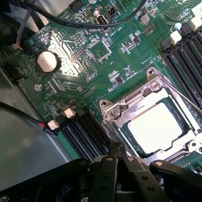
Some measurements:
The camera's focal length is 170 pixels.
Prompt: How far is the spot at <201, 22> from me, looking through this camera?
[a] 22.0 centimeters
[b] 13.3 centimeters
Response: b

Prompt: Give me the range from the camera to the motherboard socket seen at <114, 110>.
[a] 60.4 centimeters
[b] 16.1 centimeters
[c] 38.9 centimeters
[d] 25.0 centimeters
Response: b

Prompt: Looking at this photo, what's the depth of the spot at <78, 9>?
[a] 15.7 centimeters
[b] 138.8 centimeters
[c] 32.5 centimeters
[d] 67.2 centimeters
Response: a

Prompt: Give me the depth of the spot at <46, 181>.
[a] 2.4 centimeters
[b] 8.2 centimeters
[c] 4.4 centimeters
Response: b

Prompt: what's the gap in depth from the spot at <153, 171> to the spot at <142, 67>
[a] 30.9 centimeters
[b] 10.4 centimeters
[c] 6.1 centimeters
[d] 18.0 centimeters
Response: c

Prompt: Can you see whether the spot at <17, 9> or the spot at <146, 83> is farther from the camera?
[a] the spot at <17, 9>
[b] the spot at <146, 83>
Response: a

